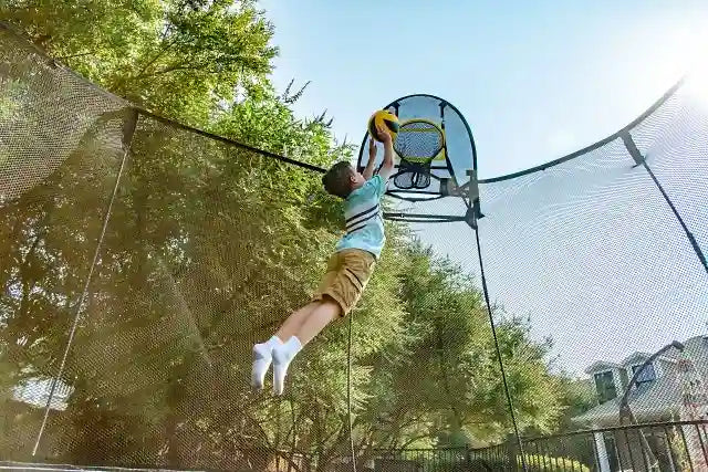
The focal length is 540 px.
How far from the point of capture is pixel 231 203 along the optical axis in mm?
3139

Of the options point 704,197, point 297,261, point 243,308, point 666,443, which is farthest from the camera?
point 297,261

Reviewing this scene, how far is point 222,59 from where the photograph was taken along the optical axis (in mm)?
4879

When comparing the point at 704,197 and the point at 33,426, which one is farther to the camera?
the point at 33,426

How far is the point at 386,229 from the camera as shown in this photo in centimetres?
361

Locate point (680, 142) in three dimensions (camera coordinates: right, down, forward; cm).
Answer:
(129, -37, 214)

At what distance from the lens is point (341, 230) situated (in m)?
3.98

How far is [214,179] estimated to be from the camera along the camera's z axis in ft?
10.2

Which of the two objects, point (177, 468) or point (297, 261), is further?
point (297, 261)

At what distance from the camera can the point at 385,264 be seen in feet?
12.4

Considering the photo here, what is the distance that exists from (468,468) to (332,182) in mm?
2331

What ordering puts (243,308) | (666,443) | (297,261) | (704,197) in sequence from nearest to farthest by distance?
1. (704,197)
2. (666,443)
3. (243,308)
4. (297,261)

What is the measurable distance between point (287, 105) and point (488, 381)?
337 centimetres

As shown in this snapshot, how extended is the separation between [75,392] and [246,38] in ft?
11.7

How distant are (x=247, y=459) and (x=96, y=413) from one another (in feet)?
2.93

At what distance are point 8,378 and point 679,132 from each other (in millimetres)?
3261

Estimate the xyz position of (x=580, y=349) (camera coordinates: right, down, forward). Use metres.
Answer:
(1.01, 0.51, 2.43)

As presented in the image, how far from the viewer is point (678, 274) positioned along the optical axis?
2.10 meters

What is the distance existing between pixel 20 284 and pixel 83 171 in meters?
0.78

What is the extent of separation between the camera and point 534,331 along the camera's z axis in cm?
268

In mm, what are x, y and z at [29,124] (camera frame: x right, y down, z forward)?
(-1389, -478, 2322)

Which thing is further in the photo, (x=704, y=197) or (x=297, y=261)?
(x=297, y=261)

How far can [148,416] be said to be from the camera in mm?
2799
